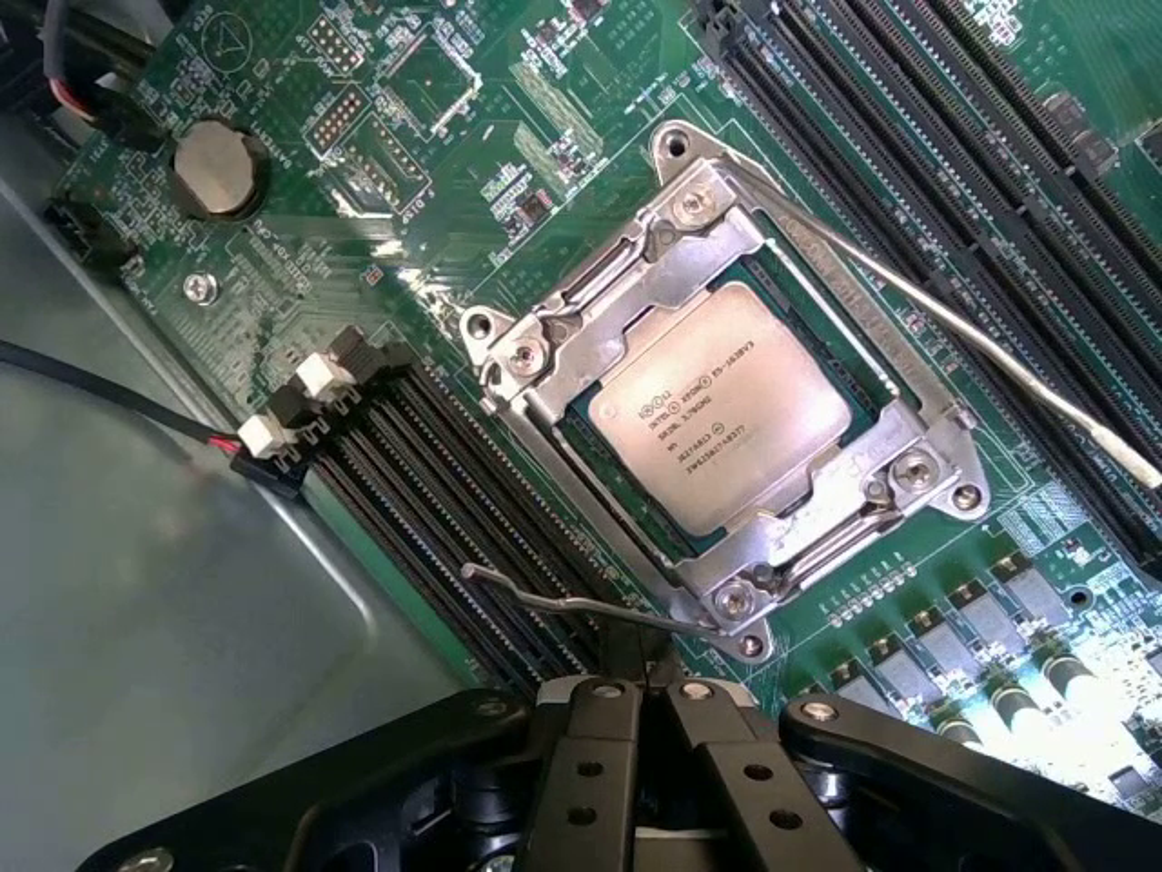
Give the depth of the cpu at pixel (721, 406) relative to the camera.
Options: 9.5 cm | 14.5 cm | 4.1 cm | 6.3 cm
14.5 cm
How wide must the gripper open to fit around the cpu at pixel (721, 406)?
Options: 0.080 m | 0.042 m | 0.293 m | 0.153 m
0.042 m
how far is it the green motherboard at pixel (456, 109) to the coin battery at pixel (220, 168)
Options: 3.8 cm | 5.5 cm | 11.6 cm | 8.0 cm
5.5 cm
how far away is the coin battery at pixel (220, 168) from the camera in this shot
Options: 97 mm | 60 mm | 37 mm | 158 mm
158 mm
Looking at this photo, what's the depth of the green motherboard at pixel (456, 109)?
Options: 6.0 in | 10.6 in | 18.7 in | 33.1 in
6.0 in
